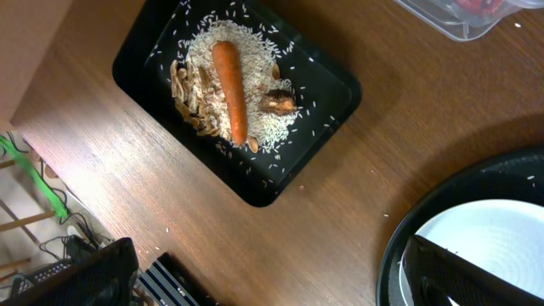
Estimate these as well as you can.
I want to touch the shallow black tray at x=140, y=68. How should I move, in my own frame? Report lengths in centimetres. Answer in JSON. Use signs: + is left and down and forward. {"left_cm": 18.4, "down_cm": -1.1, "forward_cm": 32.2}
Self-check: in my camera frame, up or down to aim at the carrot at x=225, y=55? Answer in JSON. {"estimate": "up"}
Could you work out how far sideways the hand needs to shift to line up with the carrot? Report lengths in centimetres. Answer in JSON. Count left as positive. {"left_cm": 5.5}
Along the gripper's pointing direction, would the carrot lie beyond a 41 centimetres advance? Answer in JSON. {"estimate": false}
